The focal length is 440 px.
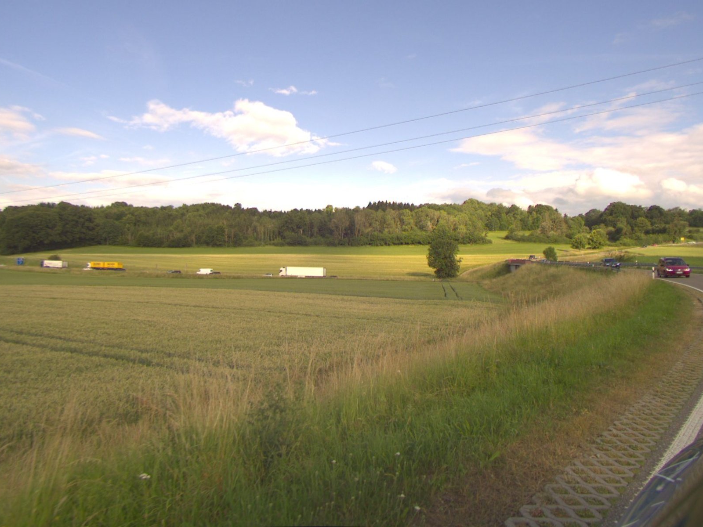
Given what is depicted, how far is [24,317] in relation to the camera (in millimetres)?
29826

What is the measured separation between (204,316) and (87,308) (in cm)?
1135

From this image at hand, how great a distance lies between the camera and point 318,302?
53.4 m

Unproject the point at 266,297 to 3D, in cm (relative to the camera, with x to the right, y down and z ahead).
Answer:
(-1173, 448, 5953)

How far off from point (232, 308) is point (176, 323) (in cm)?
1086

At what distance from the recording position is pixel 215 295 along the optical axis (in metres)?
58.3

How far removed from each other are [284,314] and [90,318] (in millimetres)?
14884

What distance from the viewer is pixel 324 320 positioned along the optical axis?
35.3m

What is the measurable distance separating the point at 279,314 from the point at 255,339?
11.3 metres

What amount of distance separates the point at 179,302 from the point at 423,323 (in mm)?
26071

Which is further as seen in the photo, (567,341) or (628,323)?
(628,323)

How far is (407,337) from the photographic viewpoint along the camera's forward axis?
93.5 feet

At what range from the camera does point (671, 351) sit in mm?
7898

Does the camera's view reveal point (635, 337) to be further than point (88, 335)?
No

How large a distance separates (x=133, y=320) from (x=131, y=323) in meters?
1.58

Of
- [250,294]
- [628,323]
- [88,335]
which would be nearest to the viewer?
[628,323]

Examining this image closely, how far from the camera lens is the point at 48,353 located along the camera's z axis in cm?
1906

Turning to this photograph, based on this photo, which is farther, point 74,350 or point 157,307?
point 157,307

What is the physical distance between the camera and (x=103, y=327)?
26.5 metres

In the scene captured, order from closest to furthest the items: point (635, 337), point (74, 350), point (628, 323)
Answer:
1. point (635, 337)
2. point (628, 323)
3. point (74, 350)

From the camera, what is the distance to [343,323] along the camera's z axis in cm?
3387

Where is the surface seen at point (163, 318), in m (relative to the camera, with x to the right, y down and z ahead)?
(-14.27, 4.00, 32.20)

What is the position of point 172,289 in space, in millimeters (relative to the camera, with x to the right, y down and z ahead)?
(-29949, 4223, 71074)
